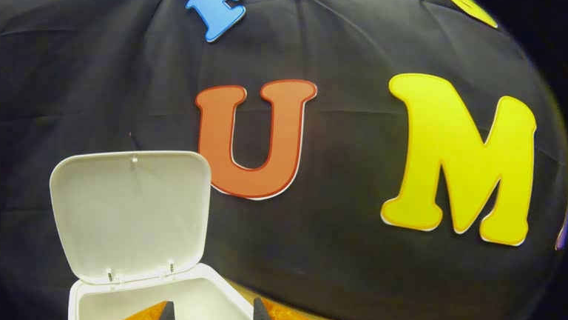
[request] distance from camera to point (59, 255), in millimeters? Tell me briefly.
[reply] Point (59, 255) sits 468 mm from the camera.
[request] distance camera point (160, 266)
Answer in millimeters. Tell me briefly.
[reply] Point (160, 266) sits 264 mm from the camera.
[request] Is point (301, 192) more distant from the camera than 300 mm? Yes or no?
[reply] yes
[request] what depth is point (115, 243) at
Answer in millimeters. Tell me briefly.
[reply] The depth of point (115, 243) is 216 mm.
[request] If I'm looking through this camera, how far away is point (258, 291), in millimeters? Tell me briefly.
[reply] Looking through the camera, point (258, 291) is about 539 mm away.
